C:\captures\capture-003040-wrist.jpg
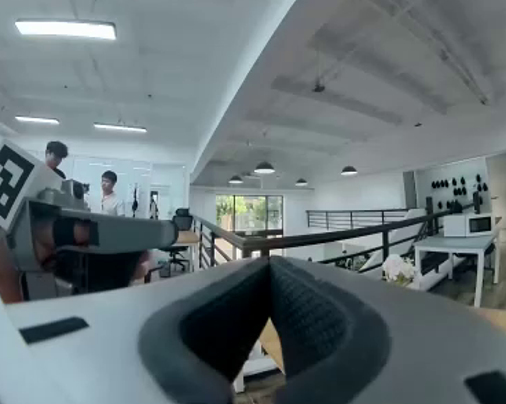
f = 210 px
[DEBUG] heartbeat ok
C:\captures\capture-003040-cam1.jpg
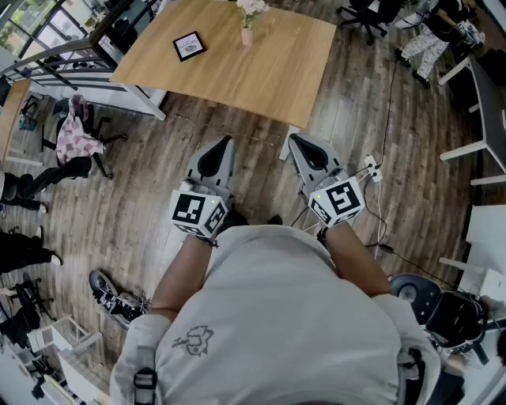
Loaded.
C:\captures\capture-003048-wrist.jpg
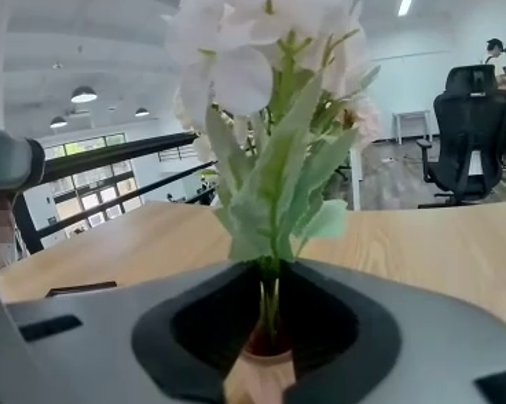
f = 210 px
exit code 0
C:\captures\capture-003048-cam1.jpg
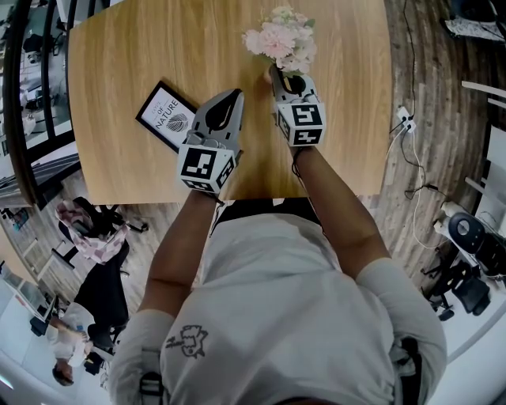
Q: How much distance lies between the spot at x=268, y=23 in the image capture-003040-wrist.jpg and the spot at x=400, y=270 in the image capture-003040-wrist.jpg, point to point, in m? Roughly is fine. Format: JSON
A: {"value_m": 1.4}
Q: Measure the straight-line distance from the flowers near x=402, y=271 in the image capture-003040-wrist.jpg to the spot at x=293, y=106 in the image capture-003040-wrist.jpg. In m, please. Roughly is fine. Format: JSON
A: {"value_m": 4.6}
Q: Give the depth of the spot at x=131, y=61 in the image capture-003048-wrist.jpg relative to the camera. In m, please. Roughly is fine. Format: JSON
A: {"value_m": 4.6}
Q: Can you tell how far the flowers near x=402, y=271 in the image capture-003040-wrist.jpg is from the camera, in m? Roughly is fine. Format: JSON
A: {"value_m": 0.6}
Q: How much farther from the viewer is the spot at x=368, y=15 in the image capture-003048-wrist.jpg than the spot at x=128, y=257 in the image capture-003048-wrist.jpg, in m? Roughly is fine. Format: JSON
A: {"value_m": 2.7}
